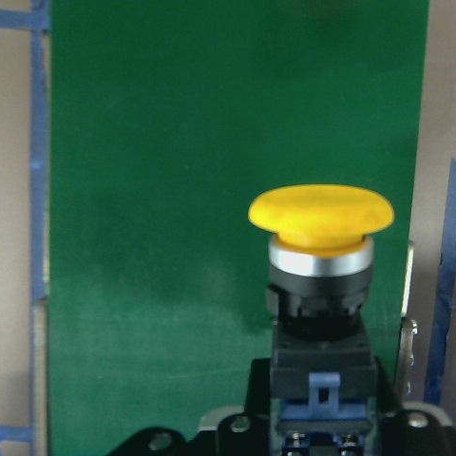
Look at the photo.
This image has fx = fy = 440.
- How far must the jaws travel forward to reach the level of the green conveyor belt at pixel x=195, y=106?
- 2.4 centimetres.
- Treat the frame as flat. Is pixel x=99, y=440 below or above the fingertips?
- Below.
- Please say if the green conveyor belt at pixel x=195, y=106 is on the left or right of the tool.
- Left.
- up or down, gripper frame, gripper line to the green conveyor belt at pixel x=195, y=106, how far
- 10.4 centimetres up.
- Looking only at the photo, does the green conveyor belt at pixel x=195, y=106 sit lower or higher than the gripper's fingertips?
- Higher.
